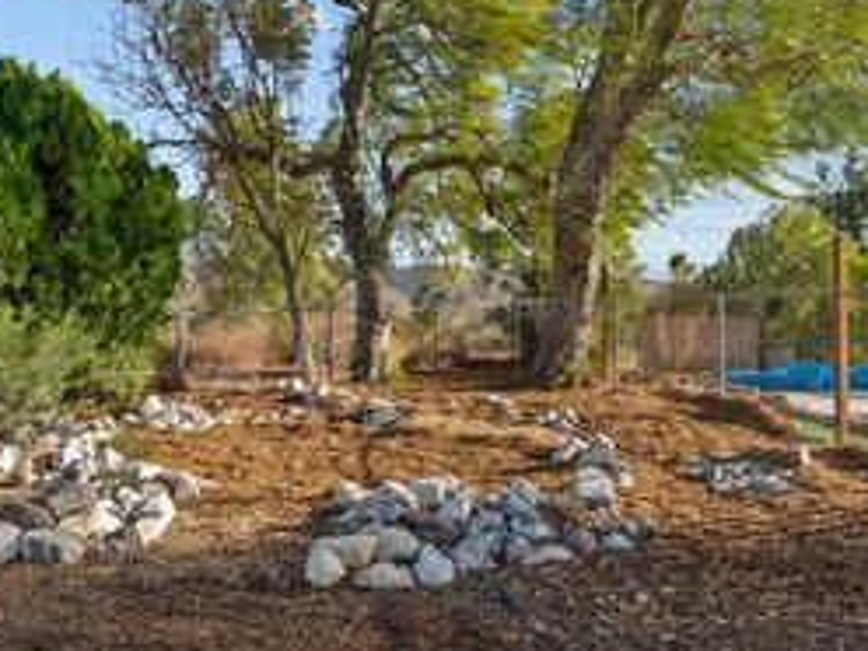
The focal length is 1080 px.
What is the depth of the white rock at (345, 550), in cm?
388.7
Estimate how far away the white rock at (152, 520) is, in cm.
451.6
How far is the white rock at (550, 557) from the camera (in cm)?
402.5
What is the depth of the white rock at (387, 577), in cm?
373.0
